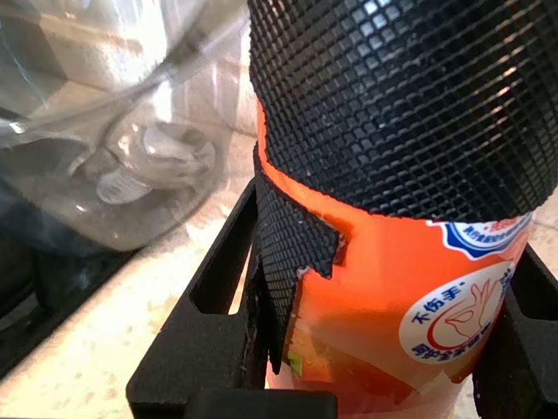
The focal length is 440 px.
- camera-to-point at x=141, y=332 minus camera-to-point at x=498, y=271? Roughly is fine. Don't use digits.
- Twelve centimetres
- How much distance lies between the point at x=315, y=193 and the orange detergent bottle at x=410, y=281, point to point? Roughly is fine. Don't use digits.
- Two centimetres
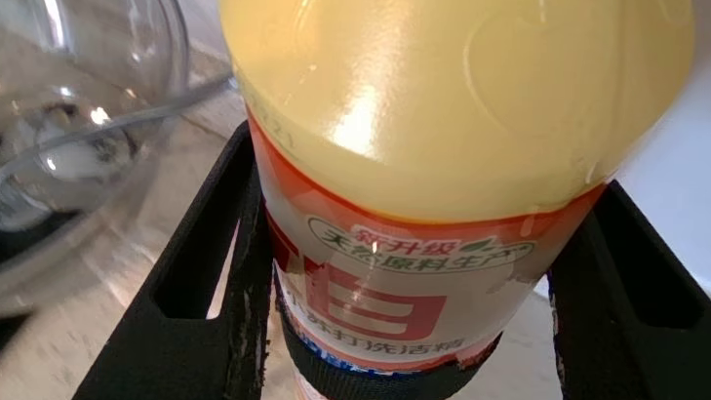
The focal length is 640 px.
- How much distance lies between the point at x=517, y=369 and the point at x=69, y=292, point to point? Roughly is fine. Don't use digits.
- Twenty centimetres
